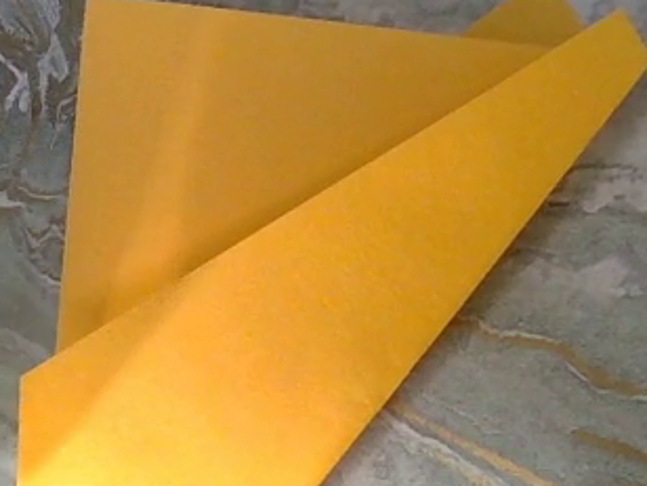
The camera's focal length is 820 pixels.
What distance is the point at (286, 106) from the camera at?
122 mm.
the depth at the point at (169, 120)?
134 mm.
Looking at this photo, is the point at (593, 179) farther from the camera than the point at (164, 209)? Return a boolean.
False
